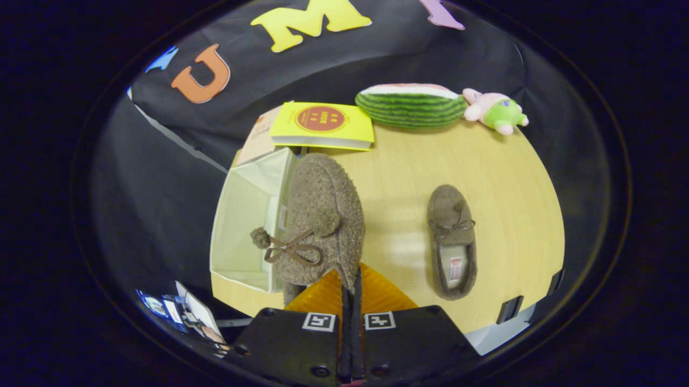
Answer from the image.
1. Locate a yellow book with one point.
x=323, y=124
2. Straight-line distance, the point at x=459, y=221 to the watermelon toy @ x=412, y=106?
Around 0.306 m.
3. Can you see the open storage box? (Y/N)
Y.
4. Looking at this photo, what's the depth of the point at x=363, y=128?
Around 0.434 m.
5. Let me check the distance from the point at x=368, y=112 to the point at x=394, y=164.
Around 0.191 m.
